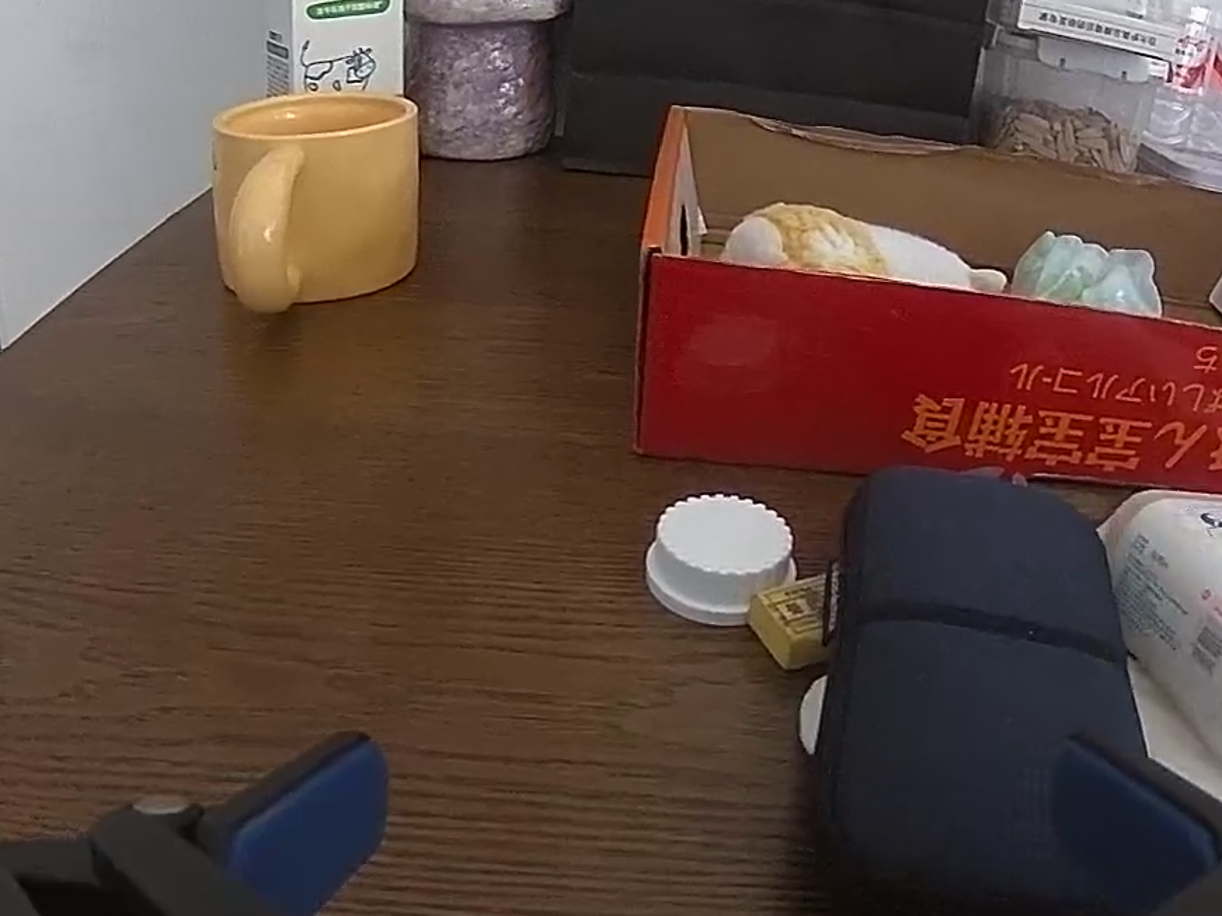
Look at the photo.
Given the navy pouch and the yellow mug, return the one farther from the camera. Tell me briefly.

The yellow mug is the more distant one.

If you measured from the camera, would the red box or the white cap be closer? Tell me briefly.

The white cap sits closer.

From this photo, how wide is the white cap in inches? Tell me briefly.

My estimate is 1.6 inches.

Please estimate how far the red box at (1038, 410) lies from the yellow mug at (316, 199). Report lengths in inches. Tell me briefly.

Around 11.7 inches.

